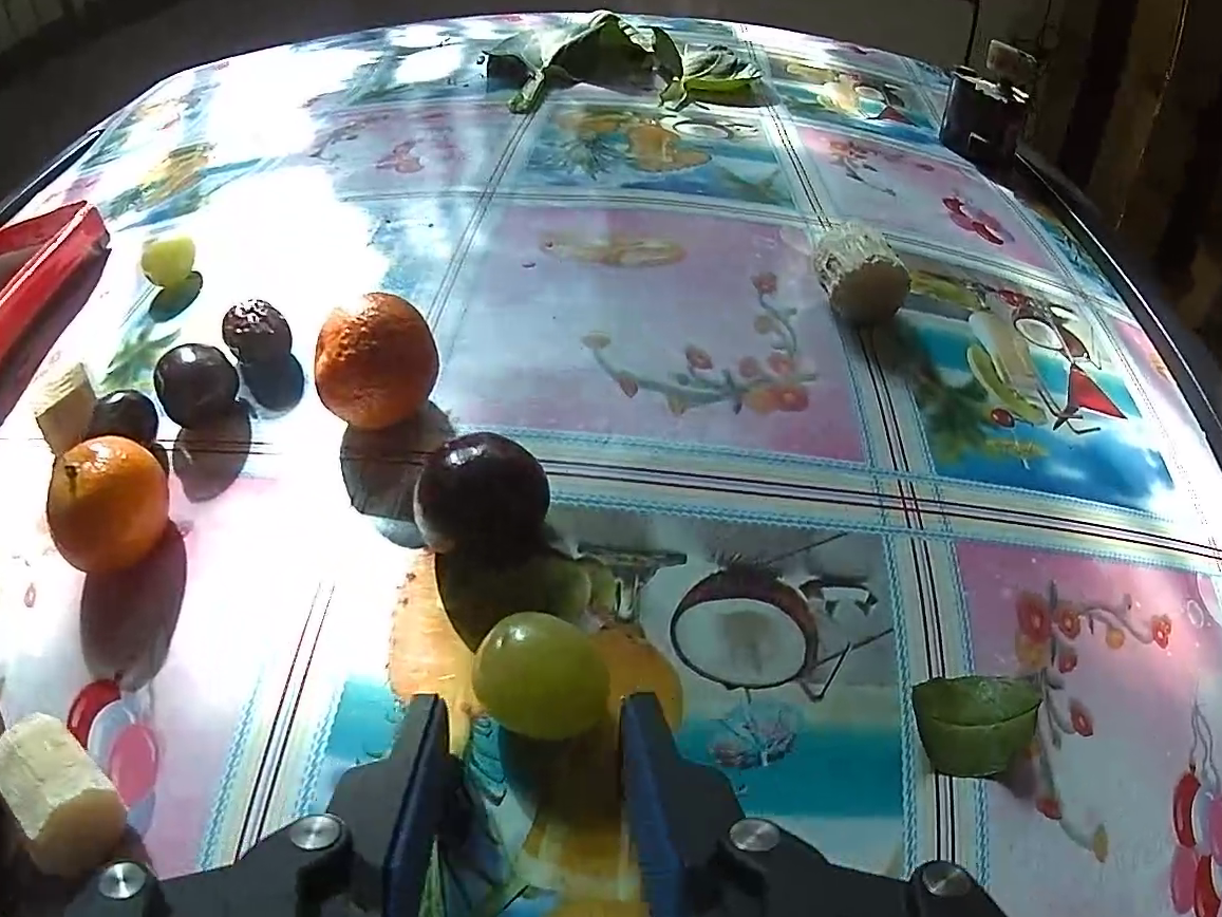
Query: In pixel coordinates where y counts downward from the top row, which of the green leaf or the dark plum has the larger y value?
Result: The green leaf.
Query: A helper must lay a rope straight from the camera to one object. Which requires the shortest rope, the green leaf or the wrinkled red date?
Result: The green leaf.
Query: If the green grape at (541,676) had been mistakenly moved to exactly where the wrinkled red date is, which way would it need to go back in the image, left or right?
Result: Right.
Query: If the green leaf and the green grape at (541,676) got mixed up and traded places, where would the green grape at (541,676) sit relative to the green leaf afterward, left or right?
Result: Right.
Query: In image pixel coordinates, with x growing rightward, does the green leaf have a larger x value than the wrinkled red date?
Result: Yes.
